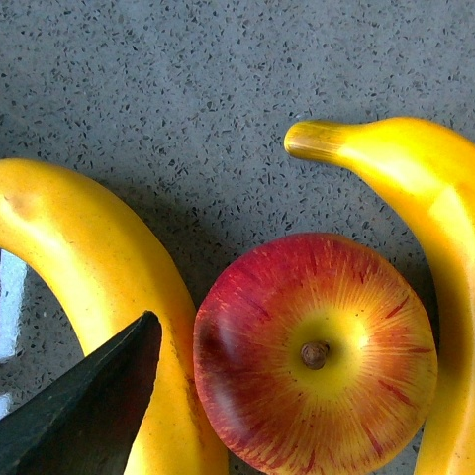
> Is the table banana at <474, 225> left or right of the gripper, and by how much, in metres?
Right by 0.058 metres
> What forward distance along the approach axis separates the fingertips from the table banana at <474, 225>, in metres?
0.044 metres
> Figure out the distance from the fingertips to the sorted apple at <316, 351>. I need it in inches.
0.3 inches
